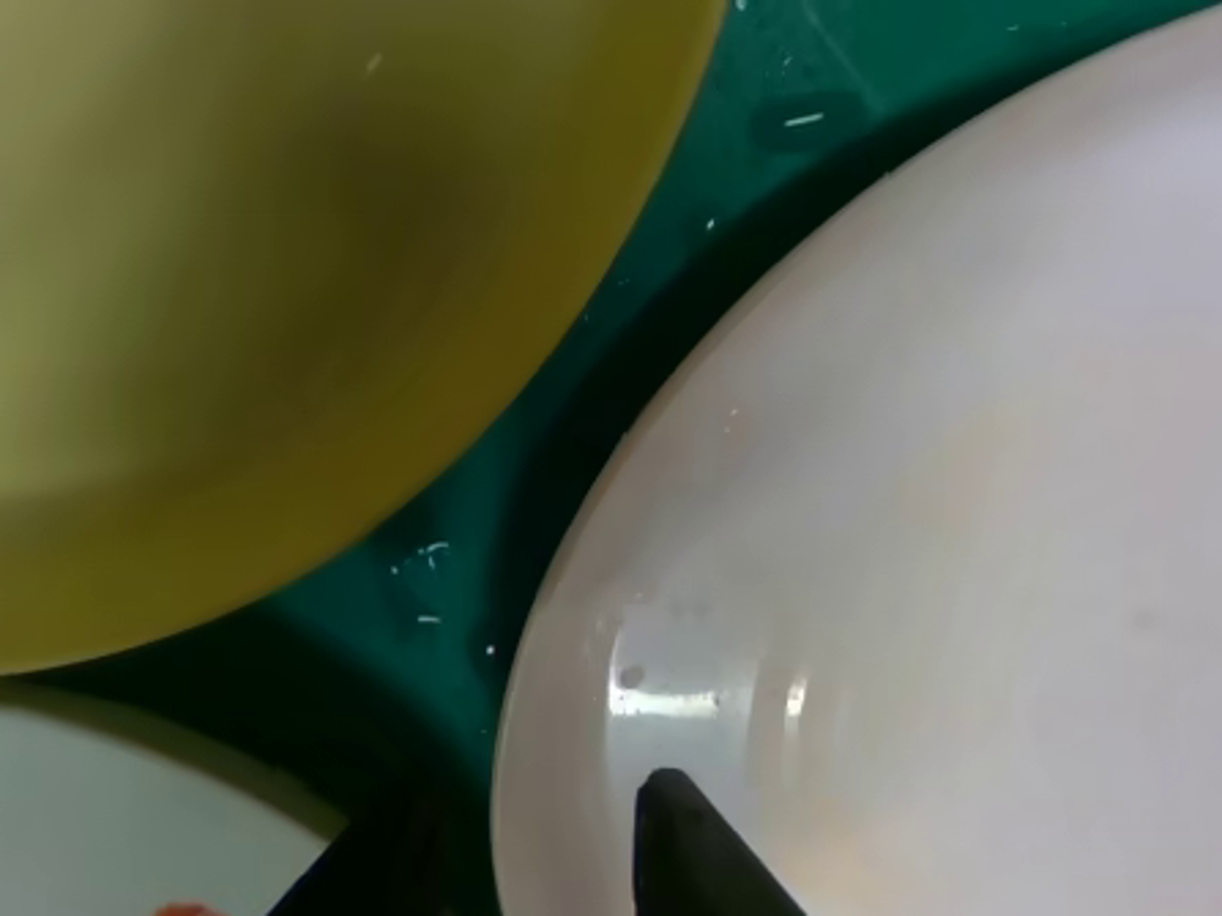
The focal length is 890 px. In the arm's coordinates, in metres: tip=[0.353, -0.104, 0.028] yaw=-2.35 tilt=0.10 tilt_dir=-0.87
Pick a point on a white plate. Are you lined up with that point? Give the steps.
White plate: pixel (1032, 493)
Spot straight below the gripper: (534, 679)
Gap right in the image ≈ 0.065 m
Gap up in the image ≈ 0.025 m
Image right, in the arm's axes = (cos(yaw), sin(yaw)) = (cos(-2.35), sin(-2.35)) = (-0.703, -0.711)
Image up, in the arm's axes = (-sin(yaw), cos(yaw)) = (0.711, -0.703)
Move = gap right × image right + gap up × image up = 0.065 × (-0.703, -0.711) + 0.025 × (0.711, -0.703) = (-0.028, -0.064) m
New position = tip + move = (0.353, -0.104) + (-0.028, -0.064) = (0.325, -0.168) m
Length of the move = √((-0.028)² + (-0.064)²) = 0.070 m
Lined up (within 0.02 m)? 0.070 ≥ 0.02, so no
